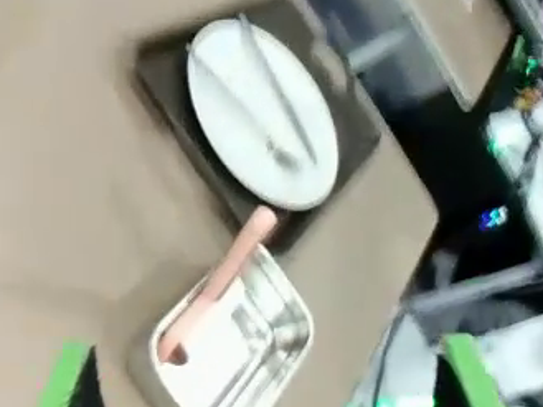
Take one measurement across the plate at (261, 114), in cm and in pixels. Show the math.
True span ≈ 26.2 cm
Edges: (205, 26), (322, 202)
Apparent span = √((322 − 205)² + (202 − 26)²) = 211 px
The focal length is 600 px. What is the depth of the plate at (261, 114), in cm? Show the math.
Depth = focal length × true span / apparent span = 600 × 26.2 / 211 = 74.5 cm
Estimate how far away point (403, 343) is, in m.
1.02
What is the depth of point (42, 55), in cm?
55.2
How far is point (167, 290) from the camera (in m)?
0.56
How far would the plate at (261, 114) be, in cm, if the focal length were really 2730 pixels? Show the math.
Depth = focal length × true span / apparent span = 2730 × 26.2 / 211 = 339.0 cm
